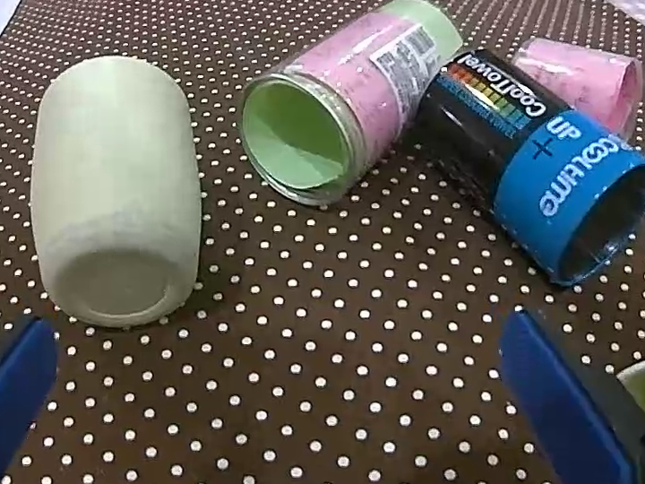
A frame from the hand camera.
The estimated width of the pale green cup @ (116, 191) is 7.0 centimetres.
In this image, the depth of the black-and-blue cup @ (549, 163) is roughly 20.0 centimetres.
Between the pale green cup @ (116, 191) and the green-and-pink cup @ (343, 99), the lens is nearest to the pale green cup.
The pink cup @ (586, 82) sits 24.8 centimetres from the camera.
